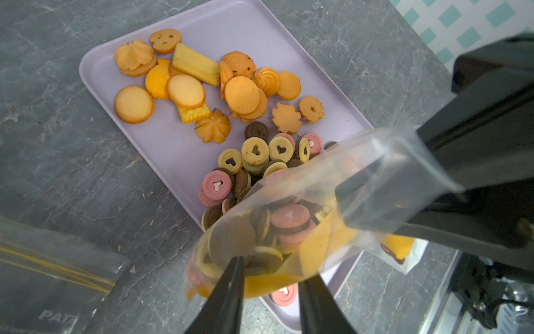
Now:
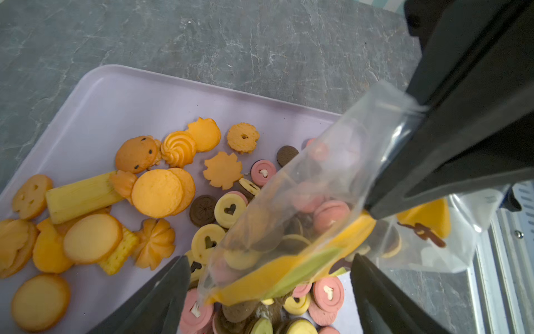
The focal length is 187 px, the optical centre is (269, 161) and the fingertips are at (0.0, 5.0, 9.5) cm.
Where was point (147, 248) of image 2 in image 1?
[210, 125]
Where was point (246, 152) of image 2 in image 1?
[307, 120]
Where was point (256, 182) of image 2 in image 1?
[302, 144]
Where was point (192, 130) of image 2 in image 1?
[282, 77]
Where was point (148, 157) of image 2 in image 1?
[245, 71]
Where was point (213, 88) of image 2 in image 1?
[312, 61]
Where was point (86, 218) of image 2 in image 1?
[189, 76]
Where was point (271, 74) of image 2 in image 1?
[357, 84]
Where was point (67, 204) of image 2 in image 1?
[184, 60]
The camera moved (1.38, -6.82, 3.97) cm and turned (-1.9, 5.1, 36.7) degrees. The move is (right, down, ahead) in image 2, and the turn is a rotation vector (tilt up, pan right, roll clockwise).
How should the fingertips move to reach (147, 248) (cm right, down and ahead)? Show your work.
Same point in image 1: (210, 125)
Lens distortion: small, but non-square pixels can throw off triangulation
Depth ≈ 17.8 cm
Right of the camera ≈ -11.6 cm
Down from the camera ≈ 7.8 cm
From the fingertips = (right, down, depth) - fingertips = (-11.6, 7.8, 17.8) - (0.0, 5.0, 9.5) = (-11.6, 2.8, 8.3) cm
Between the fingers? no
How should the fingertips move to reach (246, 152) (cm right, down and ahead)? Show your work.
Same point in image 1: (307, 120)
Lens distortion: small
With the camera's turn undone = (307, 120) rotated by (1.9, -5.1, -36.7) degrees = (257, 105)
Parallax in y = 105 - 152 = -47 px
Pixels from centre = 105 - 161 = -56 px
Depth = (focal length × move down - pixels from centre × move ahead) / parallax = (187 × (-6.82) - (-56) × 3.97) / (-47) = (-1275.34 - (-222.32)) / (-47) = -1053.02 / (-47) = 22.4 cm
Right of the camera = (x - centre x) × depth / focal length = (246 - 269) × 22.4 / 187 = -2.8 cm
Down from the camera = (y - centre y) × depth / focal length = (152 - 161) × 22.4 / 187 = -1.1 cm
From the fingertips = (right, down, depth) - fingertips = (-2.8, -1.1, 22.4) - (0.0, 5.0, 9.5) = (-2.8, -6.1, 12.9) cm
Between the fingers? no
